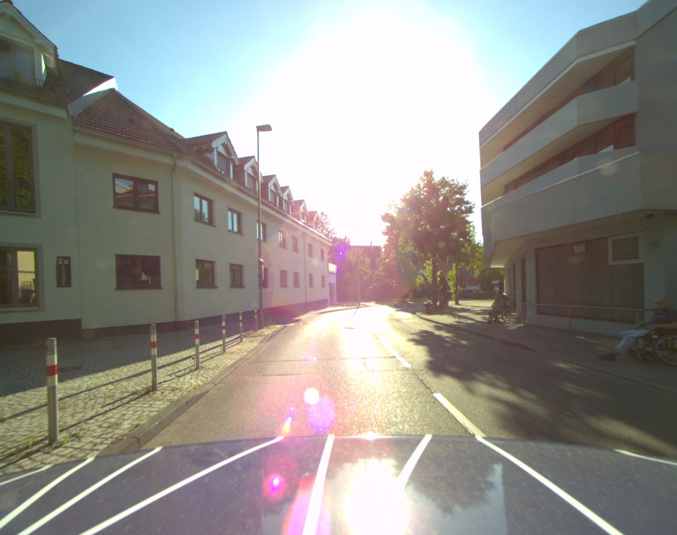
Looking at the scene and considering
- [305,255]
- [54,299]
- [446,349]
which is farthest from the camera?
[305,255]

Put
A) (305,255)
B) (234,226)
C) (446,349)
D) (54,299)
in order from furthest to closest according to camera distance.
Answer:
(305,255) > (234,226) > (54,299) > (446,349)

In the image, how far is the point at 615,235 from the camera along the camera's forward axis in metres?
8.61

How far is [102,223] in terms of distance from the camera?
31.9ft

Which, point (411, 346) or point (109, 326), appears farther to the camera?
point (109, 326)

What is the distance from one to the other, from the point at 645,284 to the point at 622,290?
26.1 inches

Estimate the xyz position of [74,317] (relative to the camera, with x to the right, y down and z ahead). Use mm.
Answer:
(-8579, 1647, 9002)

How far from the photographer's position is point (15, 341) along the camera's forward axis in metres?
8.11

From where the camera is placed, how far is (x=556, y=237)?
401 inches

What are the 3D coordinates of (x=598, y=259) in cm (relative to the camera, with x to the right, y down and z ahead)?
(796, -20, 909)

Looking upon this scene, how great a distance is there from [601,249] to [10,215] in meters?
17.7

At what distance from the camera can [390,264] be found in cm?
4014

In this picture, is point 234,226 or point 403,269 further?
point 403,269

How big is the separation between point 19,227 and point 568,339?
1714 cm

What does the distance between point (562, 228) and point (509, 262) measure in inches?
491

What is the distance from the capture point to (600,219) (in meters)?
7.71

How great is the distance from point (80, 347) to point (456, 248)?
63.0 feet

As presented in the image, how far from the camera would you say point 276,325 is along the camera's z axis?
559 inches

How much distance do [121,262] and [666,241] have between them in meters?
16.3

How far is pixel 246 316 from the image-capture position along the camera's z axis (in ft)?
51.1

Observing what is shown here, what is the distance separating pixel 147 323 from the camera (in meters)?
10.3

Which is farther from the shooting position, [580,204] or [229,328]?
[229,328]

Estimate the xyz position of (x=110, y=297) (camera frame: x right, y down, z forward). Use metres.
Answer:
(-7.88, 1.05, 9.66)
